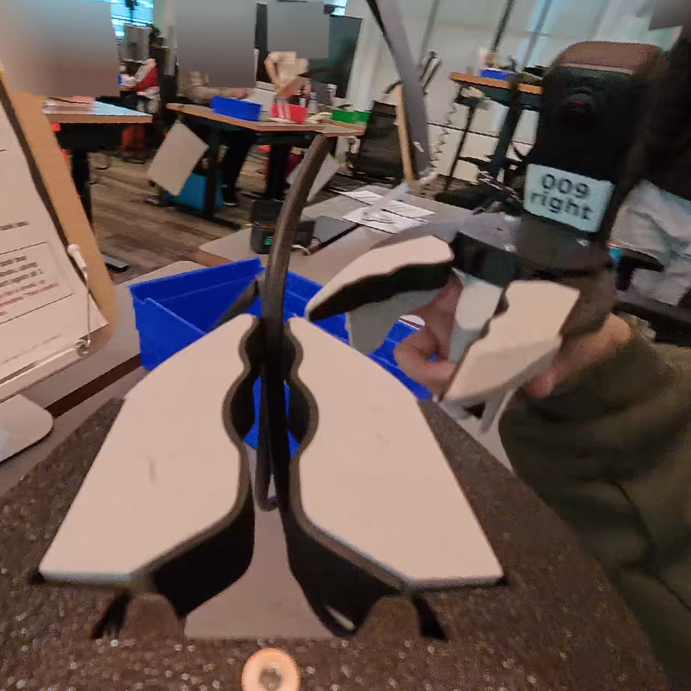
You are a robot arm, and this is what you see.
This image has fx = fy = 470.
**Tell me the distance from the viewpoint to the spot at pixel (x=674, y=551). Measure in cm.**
Roughly 28.6 cm from the viewpoint.

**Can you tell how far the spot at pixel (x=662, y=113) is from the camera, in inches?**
Around 49.3 in.

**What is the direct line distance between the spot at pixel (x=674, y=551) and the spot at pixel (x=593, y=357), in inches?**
Approximately 4.8 in.

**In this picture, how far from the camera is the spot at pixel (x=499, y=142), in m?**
The spot at pixel (x=499, y=142) sits about 2.847 m away.

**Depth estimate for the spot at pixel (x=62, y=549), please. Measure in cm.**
5.9 cm or so.

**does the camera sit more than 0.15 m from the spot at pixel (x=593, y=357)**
yes

